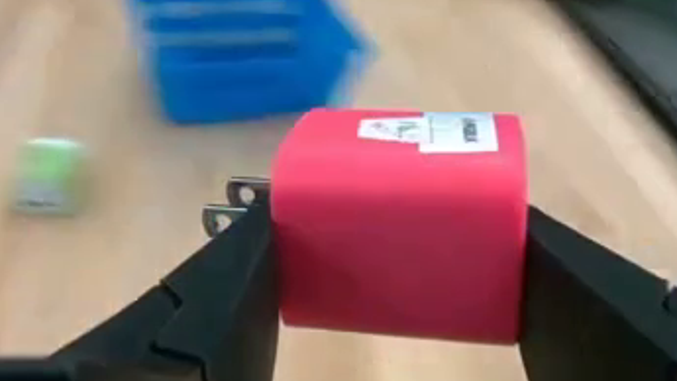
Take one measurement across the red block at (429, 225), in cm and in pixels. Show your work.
Real size: about 3.7 cm
Opposite edges: (274, 221), (525, 229)
Size in the image = sqrt((525 - 274)^2 + (229 - 221)^2) = 251 px
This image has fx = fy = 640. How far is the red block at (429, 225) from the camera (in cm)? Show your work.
Depth = focal length * real size / size in the image = 640 * 3.7 / 251 = 9.4 cm
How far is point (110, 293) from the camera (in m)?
0.328
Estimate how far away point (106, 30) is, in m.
0.523
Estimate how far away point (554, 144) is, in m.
0.503
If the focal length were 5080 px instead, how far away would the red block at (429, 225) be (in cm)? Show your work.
Depth = focal length * real size / size in the image = 5080 * 3.7 / 251 = 74.9 cm
